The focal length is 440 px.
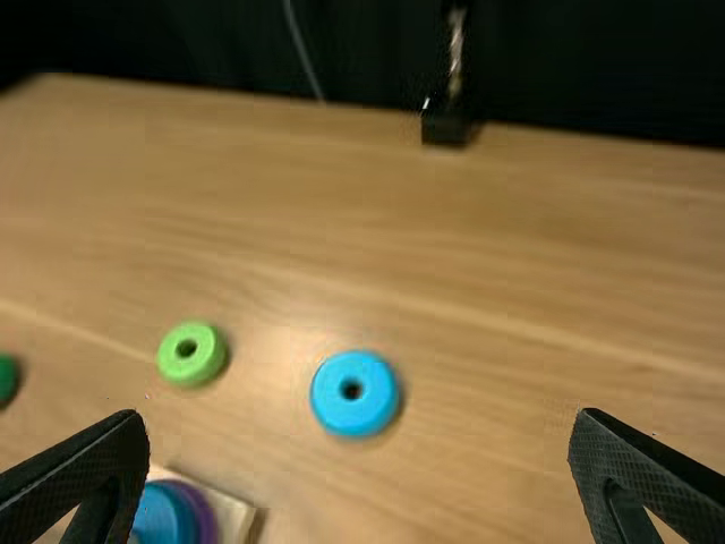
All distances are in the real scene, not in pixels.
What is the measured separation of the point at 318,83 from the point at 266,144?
7.87 inches

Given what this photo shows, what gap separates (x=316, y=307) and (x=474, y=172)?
0.681 feet

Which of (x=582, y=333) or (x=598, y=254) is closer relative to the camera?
(x=582, y=333)

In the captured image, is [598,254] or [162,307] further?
[162,307]

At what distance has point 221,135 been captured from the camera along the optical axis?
1.741ft

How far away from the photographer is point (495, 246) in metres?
0.38

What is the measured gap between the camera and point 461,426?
12.00 inches

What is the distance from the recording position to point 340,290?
15.03 inches

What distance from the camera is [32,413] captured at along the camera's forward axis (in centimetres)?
35.8

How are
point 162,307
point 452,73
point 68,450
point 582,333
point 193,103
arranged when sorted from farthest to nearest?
point 193,103 > point 452,73 > point 162,307 > point 582,333 > point 68,450

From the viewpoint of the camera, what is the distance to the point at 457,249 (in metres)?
0.39

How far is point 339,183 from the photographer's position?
455 millimetres

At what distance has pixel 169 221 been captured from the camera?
460mm

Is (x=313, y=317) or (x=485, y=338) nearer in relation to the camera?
(x=485, y=338)

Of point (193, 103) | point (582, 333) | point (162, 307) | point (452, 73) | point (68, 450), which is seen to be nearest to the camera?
point (68, 450)

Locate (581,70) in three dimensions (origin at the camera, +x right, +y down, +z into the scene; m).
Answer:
(0.265, -0.238, 0.509)

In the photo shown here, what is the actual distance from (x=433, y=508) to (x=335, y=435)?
0.08 meters

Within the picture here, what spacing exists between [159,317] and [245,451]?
5.98 inches

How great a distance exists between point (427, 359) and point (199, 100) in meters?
0.47

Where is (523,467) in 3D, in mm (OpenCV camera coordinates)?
(110, 126, 285)

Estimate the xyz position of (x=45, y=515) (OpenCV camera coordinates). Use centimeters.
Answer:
(-4.7, 3.7, 6.7)

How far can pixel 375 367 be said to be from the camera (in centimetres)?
31.7

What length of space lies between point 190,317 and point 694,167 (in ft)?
1.57
